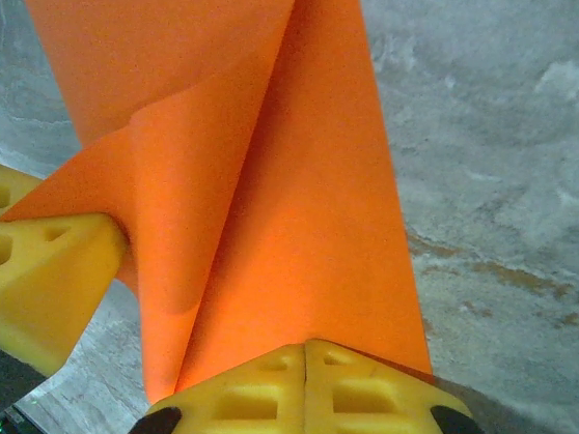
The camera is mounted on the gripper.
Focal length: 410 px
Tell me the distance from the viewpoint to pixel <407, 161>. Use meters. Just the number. 0.063
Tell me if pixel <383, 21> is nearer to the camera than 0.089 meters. Yep
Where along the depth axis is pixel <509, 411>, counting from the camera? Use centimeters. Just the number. 6.8
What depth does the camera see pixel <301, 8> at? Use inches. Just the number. 2.5
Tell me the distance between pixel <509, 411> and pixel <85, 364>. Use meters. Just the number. 0.208
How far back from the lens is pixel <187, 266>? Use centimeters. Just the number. 9.4
